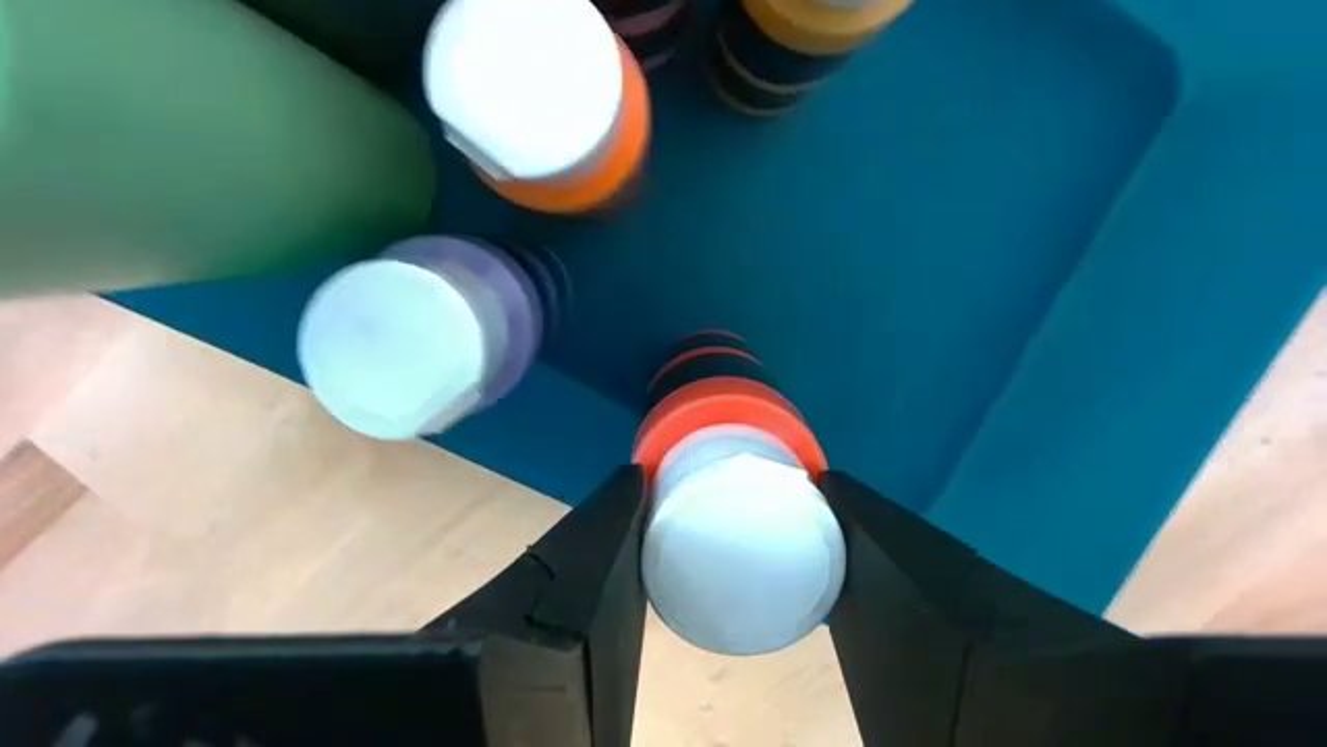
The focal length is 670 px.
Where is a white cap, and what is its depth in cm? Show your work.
Pixel: (388, 349)
Endpoints: (297, 349), (484, 349)
Apparent span = 484 − 297 = 187 px
Real span ≈ 2.7 cm
Depth = focal length × real span / apparent span = 670 × 2.7 / 187 = 9.7 cm
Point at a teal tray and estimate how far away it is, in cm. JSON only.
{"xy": [1002, 247], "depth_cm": 20.0}
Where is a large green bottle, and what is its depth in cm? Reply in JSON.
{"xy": [210, 158], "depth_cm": 8.6}
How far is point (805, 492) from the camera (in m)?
0.09
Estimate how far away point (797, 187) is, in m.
0.19
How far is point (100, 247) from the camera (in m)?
0.08
